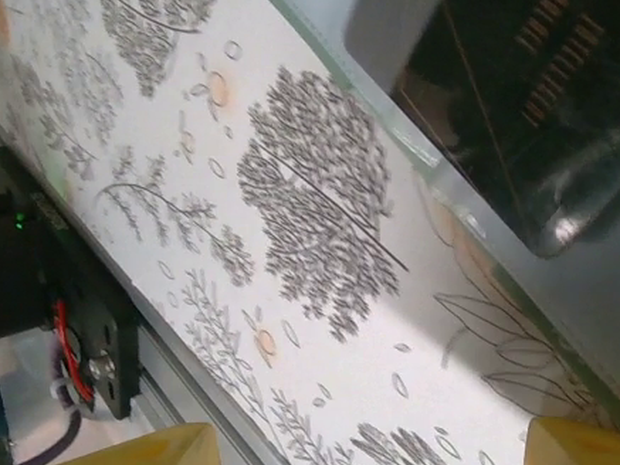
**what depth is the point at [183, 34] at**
160 mm

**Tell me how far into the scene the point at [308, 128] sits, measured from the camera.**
125 mm

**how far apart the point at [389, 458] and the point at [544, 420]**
55 mm

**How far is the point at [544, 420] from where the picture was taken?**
83 mm

